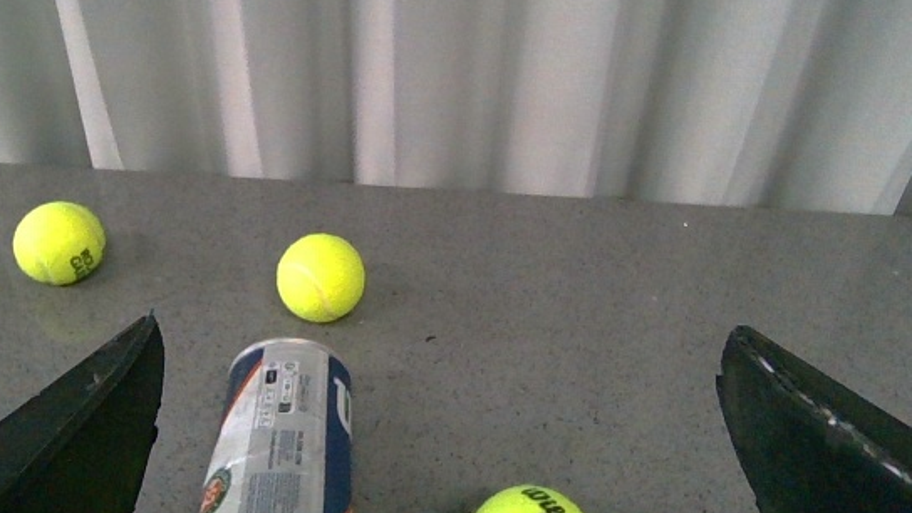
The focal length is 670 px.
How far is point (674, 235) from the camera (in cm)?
64.3
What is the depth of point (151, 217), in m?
0.661
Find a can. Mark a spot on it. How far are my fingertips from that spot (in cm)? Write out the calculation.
Where the fingertips would meet: at (428, 340), depth ≈ 10.0 cm
Can: at (277, 502), depth ≈ 30.6 cm
Ahead = object depth − fingertip depth = 30.6 − 10.0 = 20.6 cm
Right of the fingertips ≈ -5.3 cm
Down from the fingertips ≈ 12.1 cm
Straight-line distance = √(ahead² + right² + down²) = √(20.6² + (-5.3)² + 12.1²) = 24.5 cm
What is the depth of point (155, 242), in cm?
62.3
